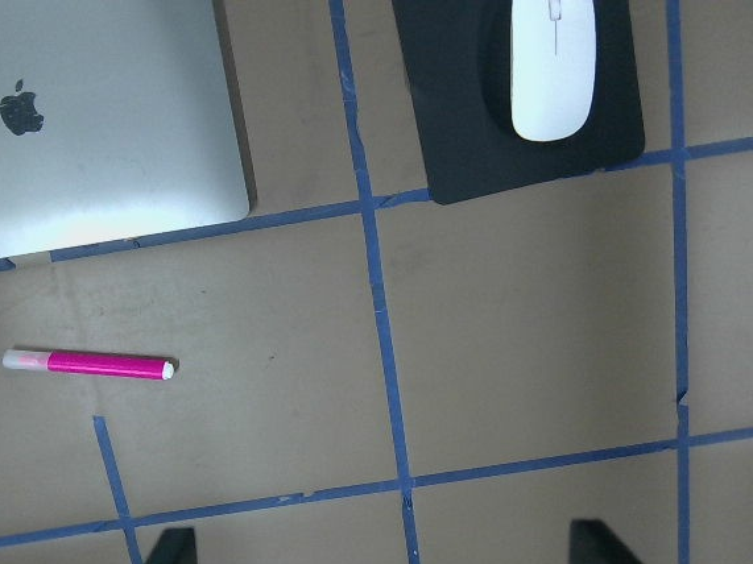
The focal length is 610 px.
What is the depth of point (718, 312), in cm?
49.4
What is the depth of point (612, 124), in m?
0.46
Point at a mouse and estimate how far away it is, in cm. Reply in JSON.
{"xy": [554, 67], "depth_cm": 42.9}
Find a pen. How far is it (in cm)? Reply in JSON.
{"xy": [89, 363], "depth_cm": 49.5}
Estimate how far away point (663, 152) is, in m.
0.46
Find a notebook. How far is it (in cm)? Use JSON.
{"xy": [69, 119], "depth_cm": 45.0}
